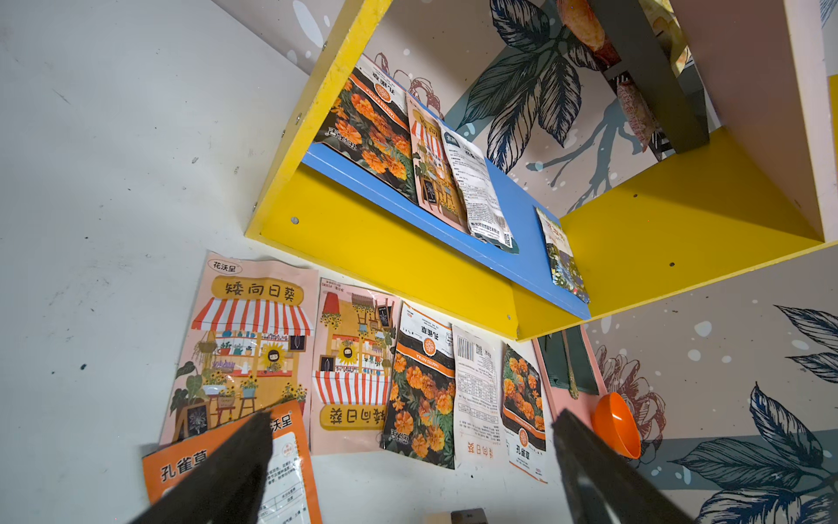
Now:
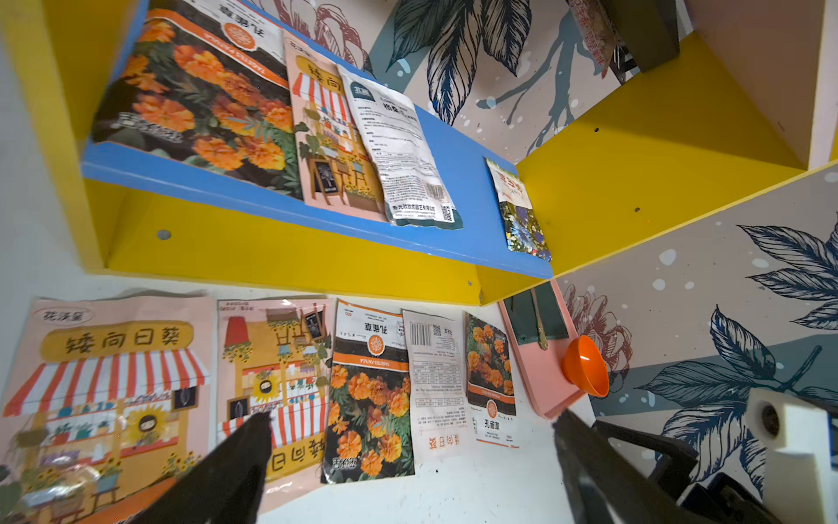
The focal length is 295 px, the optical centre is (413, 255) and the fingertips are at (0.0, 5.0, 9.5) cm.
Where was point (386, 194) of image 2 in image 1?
[467, 213]
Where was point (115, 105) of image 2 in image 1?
[328, 123]
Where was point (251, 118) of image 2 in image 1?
[388, 144]
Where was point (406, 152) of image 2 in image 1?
[480, 186]
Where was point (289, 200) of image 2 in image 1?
[407, 201]
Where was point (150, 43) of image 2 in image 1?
[341, 90]
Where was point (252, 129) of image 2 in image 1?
[389, 150]
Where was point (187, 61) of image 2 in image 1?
[357, 103]
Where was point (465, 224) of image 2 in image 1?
[520, 251]
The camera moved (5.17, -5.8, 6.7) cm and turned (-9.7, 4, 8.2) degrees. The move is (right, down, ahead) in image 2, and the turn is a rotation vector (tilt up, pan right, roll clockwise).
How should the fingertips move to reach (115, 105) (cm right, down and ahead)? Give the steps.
Match in image 1: (328, 123)
Lens distortion: small
With the camera's turn undone = (328, 123) rotated by (9.7, -4, -8.2) degrees = (272, 70)
Parallax in x = 272 - 115 = 157 px
Pixels from centre = 272 - 413 = -141 px
Depth = (focal length · move right - pixels from centre · move ahead) / parallax = (295 · 5.17 - (-141) · 6.7) / 157 = (1525.15 - (-944.7)) / 157 = 2469.85 / 157 = 15.7 cm
Right of the camera ≈ -15.9 cm
Down from the camera ≈ -7.5 cm
From the fingertips = (right, down, depth) - fingertips = (-15.9, -7.5, 15.7) - (0.0, 5.0, 9.5) = (-15.9, -12.5, 6.2) cm
Would closing now pinch that exact spot? no
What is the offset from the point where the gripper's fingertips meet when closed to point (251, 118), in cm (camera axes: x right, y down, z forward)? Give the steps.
Match in image 1: (388, 144)
Lens distortion: small
With the camera's turn undone = (388, 144) rotated by (9.7, -4, -8.2) degrees = (343, 88)
Parallax in x = 343 - 251 = 92 px
Pixels from centre = 343 - 413 = -70 px
Depth = (focal length · move right - pixels from centre · move ahead) / parallax = (295 · 5.17 - (-70) · 6.7) / 92 = (1525.15 - (-469)) / 92 = 1994.15 / 92 = 21.7 cm
Right of the camera ≈ -11.9 cm
Down from the camera ≈ -9.4 cm
From the fingertips = (right, down, depth) - fingertips = (-11.9, -9.4, 21.7) - (0.0, 5.0, 9.5) = (-11.9, -14.4, 12.2) cm
Would closing now pinch that exact spot? no
